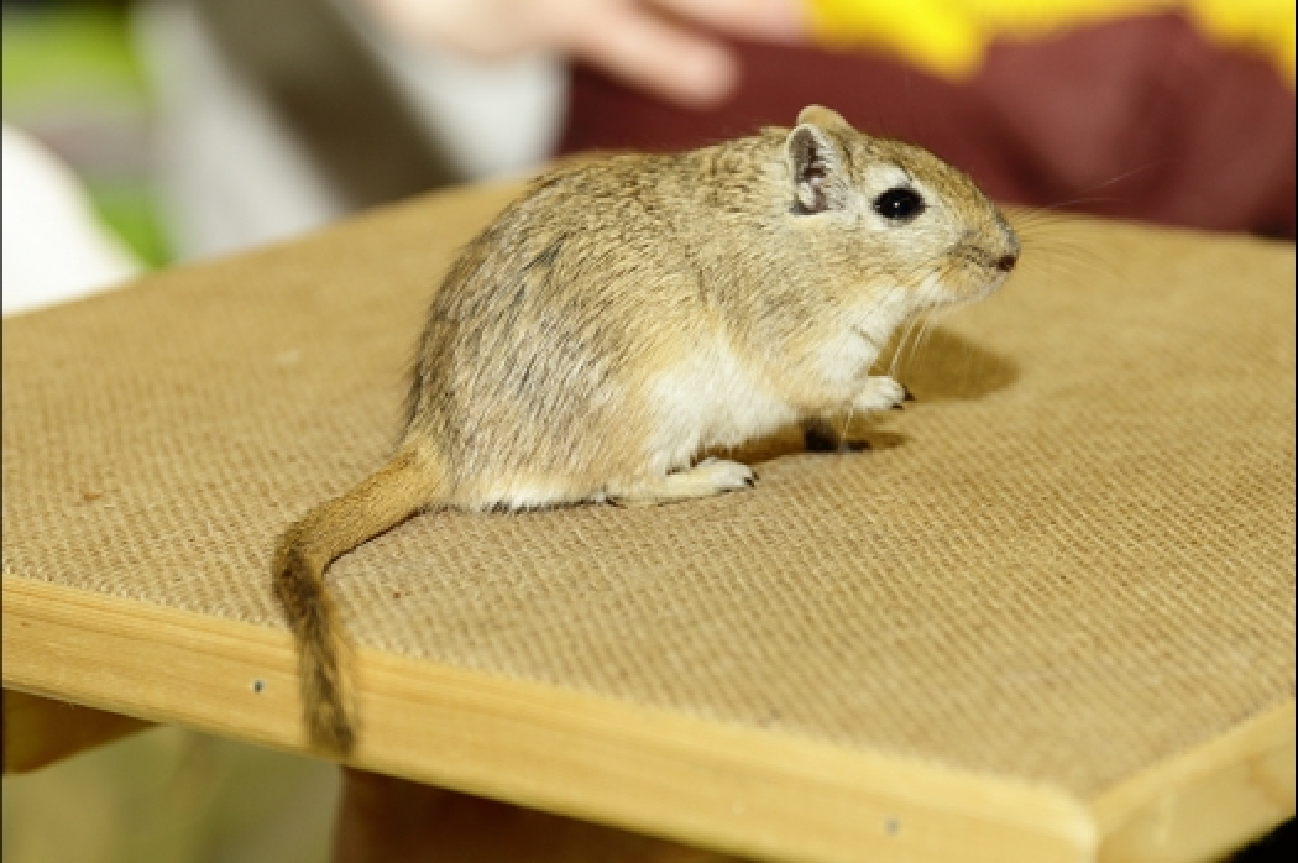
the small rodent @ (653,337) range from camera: 407 millimeters
